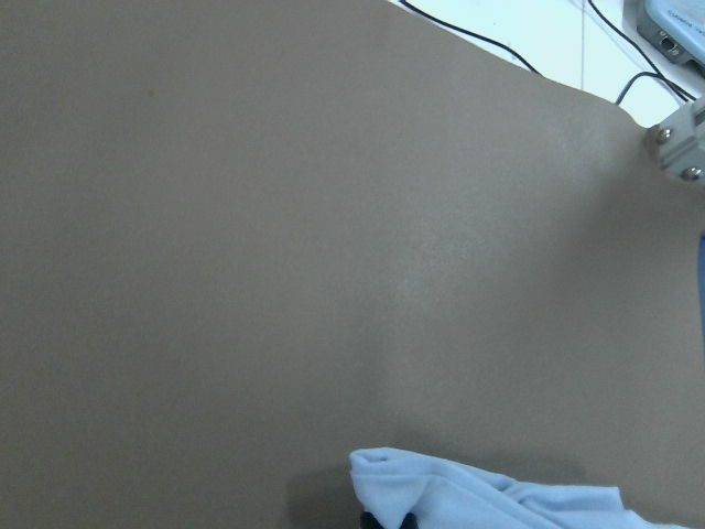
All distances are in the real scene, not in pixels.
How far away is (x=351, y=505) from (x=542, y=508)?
0.061 metres

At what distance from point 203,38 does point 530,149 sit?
166mm

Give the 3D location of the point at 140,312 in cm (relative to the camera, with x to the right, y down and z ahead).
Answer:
(-7.0, 1.5, 16.8)

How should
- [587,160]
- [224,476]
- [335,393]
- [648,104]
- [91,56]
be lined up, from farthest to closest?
1. [648,104]
2. [587,160]
3. [91,56]
4. [335,393]
5. [224,476]

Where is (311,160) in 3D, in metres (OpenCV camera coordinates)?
(-0.018, -0.045, 0.215)

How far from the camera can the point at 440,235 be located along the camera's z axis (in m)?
0.221

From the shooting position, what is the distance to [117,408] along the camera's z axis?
0.155m

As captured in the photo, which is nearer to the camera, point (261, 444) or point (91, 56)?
point (261, 444)

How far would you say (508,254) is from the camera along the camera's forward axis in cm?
22.9

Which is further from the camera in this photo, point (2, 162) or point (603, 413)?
point (603, 413)

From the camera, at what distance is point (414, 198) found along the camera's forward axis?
0.225 m

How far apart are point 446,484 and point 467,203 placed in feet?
0.416

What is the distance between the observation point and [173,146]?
0.196m

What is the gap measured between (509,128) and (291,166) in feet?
0.401

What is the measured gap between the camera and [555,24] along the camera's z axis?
20.25 inches

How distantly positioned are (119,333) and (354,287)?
0.083 metres

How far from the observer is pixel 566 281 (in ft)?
0.768

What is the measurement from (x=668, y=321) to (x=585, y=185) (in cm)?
7.7

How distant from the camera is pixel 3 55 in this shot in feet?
0.617

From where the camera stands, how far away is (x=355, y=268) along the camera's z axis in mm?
201

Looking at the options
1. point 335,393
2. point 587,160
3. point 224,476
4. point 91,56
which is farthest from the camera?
point 587,160

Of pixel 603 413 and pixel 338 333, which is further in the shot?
pixel 603 413

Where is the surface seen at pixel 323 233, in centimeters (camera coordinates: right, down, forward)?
(-1.2, -1.4, 20.3)
